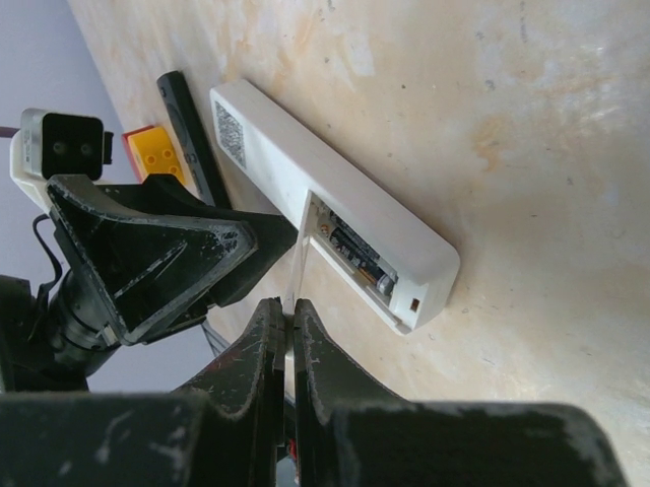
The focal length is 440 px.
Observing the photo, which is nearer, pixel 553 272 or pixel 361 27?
pixel 553 272

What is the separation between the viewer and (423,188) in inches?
5.86

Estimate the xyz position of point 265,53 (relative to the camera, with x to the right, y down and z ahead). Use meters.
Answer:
(-0.027, -0.086, 0.197)

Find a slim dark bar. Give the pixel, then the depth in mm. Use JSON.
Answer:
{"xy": [190, 132], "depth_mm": 305}

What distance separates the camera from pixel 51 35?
0.594 m

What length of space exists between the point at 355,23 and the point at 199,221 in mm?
112

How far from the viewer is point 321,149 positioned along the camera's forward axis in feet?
0.587

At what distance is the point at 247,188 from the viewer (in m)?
0.289

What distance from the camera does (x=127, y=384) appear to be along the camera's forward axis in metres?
0.679

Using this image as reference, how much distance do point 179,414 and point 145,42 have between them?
38.2cm

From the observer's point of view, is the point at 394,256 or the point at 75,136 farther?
the point at 75,136

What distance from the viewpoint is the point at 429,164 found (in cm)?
14.2

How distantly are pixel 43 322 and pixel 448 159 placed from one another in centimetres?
27.4

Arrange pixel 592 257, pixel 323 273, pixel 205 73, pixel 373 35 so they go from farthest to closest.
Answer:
1. pixel 205 73
2. pixel 323 273
3. pixel 373 35
4. pixel 592 257

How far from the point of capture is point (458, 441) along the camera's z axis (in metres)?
0.032

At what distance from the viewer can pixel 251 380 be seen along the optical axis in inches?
3.12

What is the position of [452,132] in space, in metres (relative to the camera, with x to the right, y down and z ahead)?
(0.037, -0.032, 0.129)

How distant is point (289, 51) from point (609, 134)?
0.415ft
